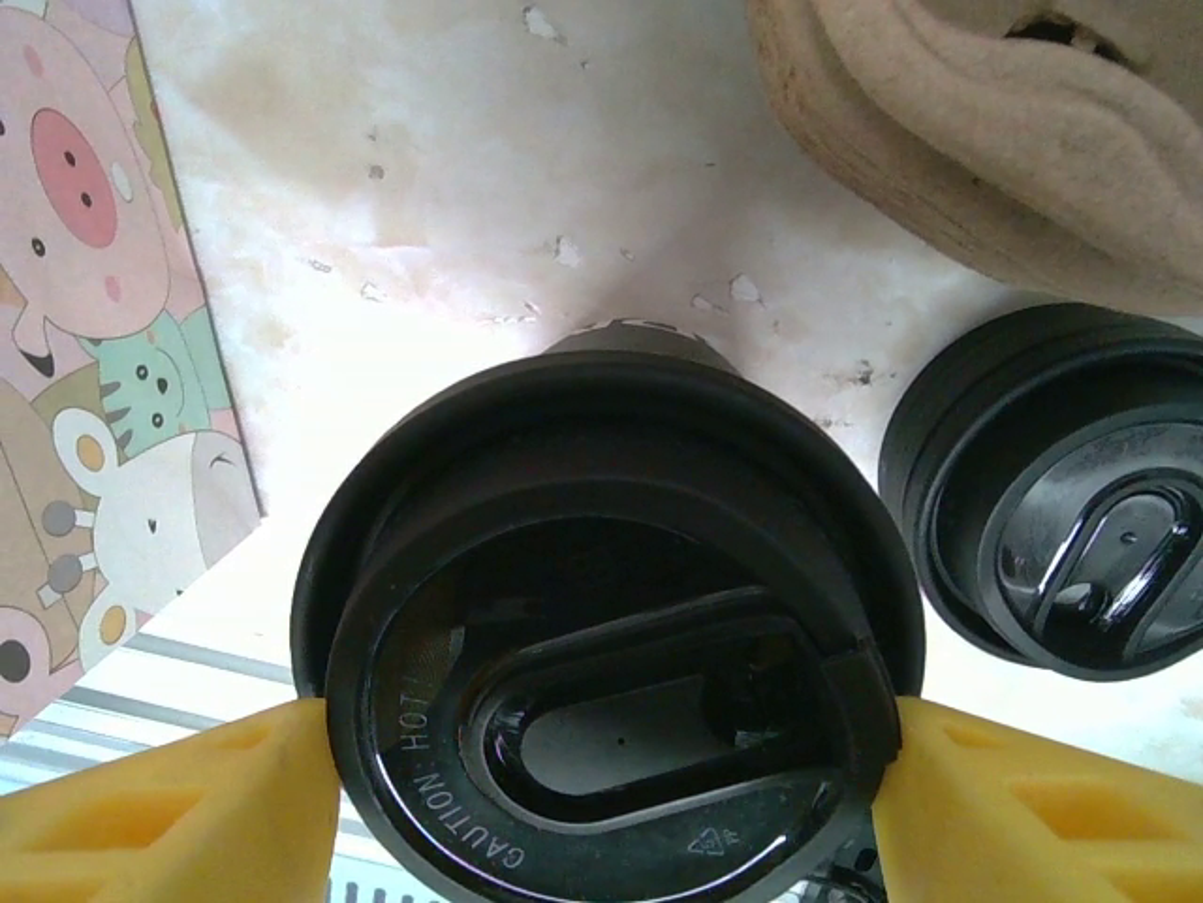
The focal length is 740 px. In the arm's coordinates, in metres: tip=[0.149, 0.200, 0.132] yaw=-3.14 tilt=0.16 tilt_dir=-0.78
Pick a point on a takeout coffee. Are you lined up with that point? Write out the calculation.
Takeout coffee: pixel (613, 659)
Where the gripper would land: (606, 739)
Offset right in the picture ≈ 0.001 m
Offset up in the picture ≈ 0.014 m
Picture right, in the arm's axes = (cos(yaw), sin(yaw)) = (cos(-3.14), sin(-3.14)) = (-1.000, -0.002)
Picture up, in the arm's axes = (-sin(yaw), cos(yaw)) = (0.002, -1.000)
Move = offset right × picture right + offset up × picture up = 0.001 × (-1.000, -0.002) + 0.014 × (0.002, -1.000) = (-0.001, -0.014) m
Goal = tip + move = (0.149, 0.200) + (-0.001, -0.014) = (0.148, 0.186) m
Length of the move = √((-0.001)² + (-0.014)²) = 0.014 m
Lined up (within 0.02 m)? 0.014 < 0.02, so yes
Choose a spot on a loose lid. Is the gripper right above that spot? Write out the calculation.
Loose lid: pixel (1061, 499)
Where the gripper would land: (606, 739)
Offset right in the picture ≈ 0.092 m
Offset up in the picture ≈ 0.002 m
Picture right, in the arm's axes = (cos(yaw), sin(yaw)) = (cos(-3.14), sin(-3.14)) = (-1.000, -0.002)
Picture up, in the arm's axes = (-sin(yaw), cos(yaw)) = (0.002, -1.000)
Move = offset right × picture right + offset up × picture up = 0.092 × (-1.000, -0.002) + 0.002 × (0.002, -1.000) = (-0.092, -0.002) m
Goal = tip + move = (0.149, 0.200) + (-0.092, -0.002) = (0.057, 0.198) m
Length of the move = √((-0.092)² + (-0.002)²) = 0.092 m
Lined up (within 0.02 m)? 0.092 ≥ 0.02, so no
